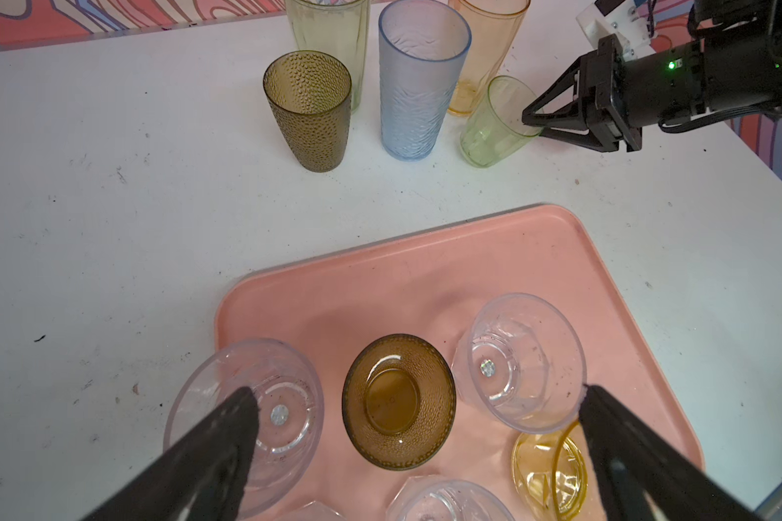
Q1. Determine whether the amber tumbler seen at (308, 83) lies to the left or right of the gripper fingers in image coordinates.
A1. left

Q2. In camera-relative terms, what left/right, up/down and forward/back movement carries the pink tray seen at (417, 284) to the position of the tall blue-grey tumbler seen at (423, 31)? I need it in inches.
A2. 0.2 to the right, 9.3 up, 0.1 forward

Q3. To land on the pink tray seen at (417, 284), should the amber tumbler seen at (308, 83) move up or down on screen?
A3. down

